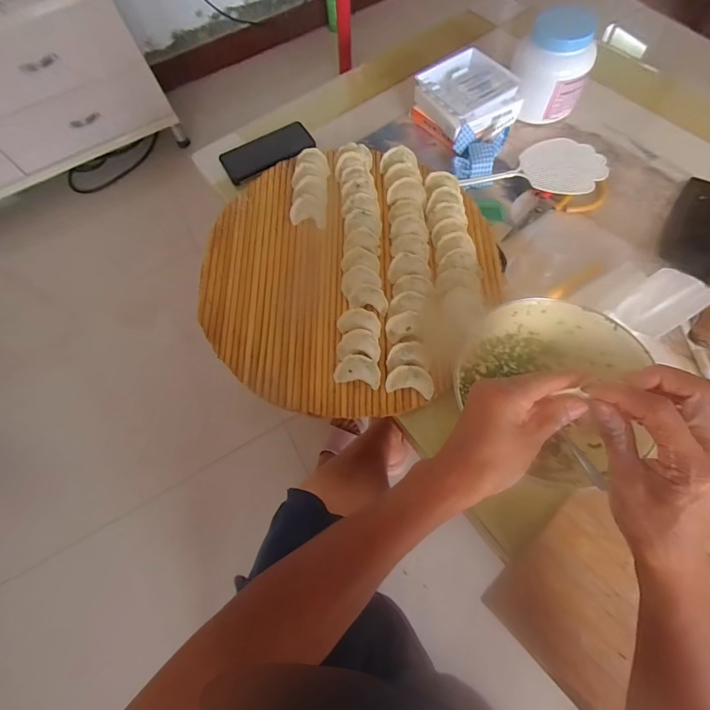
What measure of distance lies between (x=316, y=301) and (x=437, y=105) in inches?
16.01

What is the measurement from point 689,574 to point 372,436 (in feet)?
1.265

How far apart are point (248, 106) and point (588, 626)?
205.9 centimetres

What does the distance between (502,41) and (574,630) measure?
1039 mm

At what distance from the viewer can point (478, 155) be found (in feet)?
1.930

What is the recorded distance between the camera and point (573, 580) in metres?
0.347

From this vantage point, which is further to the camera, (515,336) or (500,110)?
(500,110)

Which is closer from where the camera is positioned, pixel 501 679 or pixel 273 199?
pixel 273 199

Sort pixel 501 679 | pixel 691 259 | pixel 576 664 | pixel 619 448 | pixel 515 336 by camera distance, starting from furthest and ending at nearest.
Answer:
pixel 501 679, pixel 691 259, pixel 515 336, pixel 576 664, pixel 619 448

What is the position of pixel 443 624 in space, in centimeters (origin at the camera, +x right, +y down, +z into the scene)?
(18.7, 56.7, 75.1)

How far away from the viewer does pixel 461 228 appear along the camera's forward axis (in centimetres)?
50.4

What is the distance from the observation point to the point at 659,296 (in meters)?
0.430

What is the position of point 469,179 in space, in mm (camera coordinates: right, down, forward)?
(190, -291, 593)

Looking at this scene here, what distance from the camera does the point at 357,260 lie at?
0.486m

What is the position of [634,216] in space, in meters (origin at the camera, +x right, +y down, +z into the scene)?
(0.427, -0.212, 0.546)

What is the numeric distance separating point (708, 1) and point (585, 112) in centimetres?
153.4

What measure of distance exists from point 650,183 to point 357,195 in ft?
1.535

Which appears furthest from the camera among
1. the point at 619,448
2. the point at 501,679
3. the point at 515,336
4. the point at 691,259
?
the point at 501,679

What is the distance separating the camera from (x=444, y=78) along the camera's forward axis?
0.626 m

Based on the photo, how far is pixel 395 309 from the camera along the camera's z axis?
47.1cm

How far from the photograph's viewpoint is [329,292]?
0.497 m

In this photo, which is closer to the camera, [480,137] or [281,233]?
[281,233]

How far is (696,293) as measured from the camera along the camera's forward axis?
42.3cm
